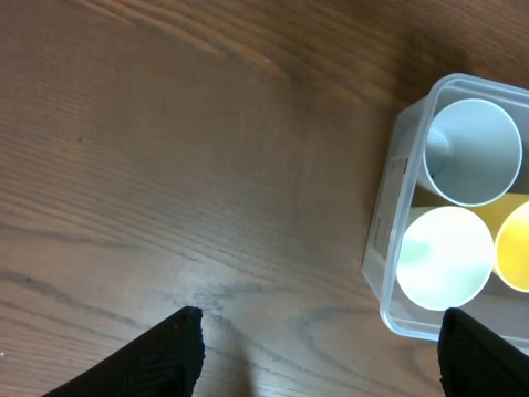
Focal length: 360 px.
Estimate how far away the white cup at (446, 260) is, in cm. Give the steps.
True span ≈ 7.7 cm
Opposite edges: (435, 309), (458, 207)
Span in pixels = √((458 - 435)² + (309 - 207)²) = 105 px
Depth = focal length · true span / span in pixels = 360 · 7.7 / 105 = 26.4 cm
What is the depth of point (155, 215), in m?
0.314
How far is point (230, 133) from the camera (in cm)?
31.7
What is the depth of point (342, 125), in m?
0.331
